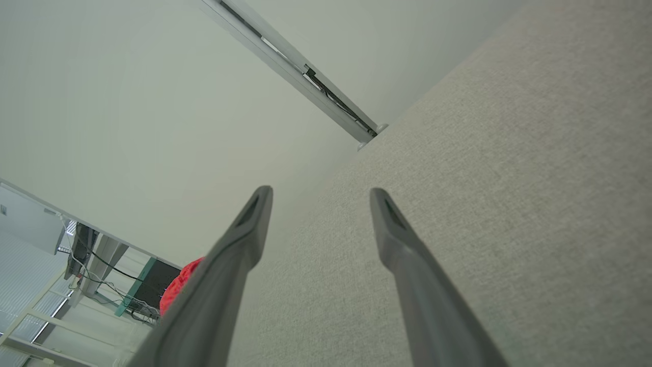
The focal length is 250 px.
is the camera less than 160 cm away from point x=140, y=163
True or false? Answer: True.
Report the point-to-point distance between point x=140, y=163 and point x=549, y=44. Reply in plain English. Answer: It comes to 101.7 cm.
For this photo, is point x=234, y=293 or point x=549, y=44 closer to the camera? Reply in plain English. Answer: Point x=234, y=293 is the nearer one.
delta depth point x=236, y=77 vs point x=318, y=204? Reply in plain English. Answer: 22.4 cm behind.
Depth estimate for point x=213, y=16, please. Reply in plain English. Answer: Somewhere near 56.4 cm.
